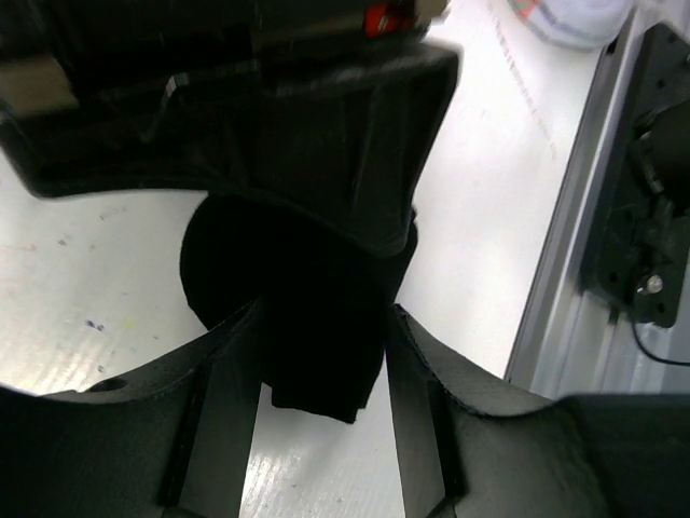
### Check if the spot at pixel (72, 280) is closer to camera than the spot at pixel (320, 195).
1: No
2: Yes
1: No

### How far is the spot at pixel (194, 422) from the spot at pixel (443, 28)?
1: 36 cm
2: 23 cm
2: 23 cm

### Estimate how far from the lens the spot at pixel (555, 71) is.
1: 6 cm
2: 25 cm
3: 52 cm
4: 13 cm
2: 25 cm

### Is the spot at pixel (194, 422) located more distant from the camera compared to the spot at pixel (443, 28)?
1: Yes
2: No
2: No

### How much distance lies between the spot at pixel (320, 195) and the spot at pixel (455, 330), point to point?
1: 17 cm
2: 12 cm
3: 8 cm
2: 12 cm

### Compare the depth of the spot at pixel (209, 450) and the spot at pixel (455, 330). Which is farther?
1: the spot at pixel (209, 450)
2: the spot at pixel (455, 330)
2: the spot at pixel (455, 330)

